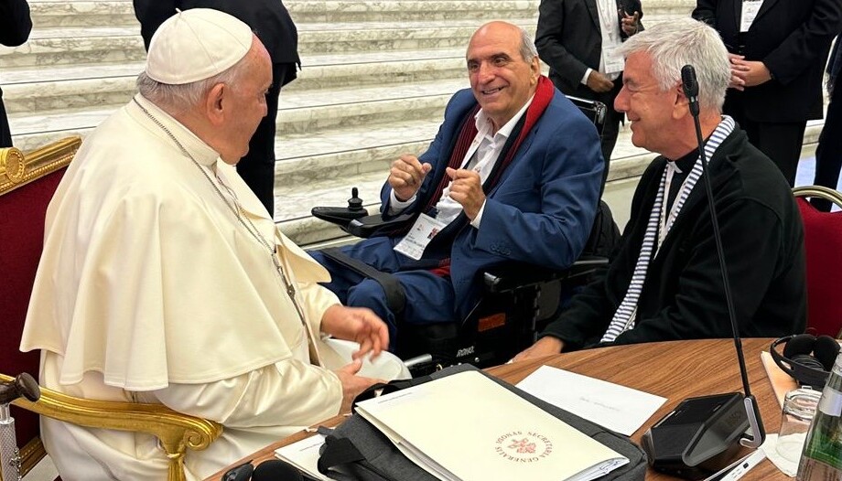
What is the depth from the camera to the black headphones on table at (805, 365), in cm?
162.5
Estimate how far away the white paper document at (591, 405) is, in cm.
156.9
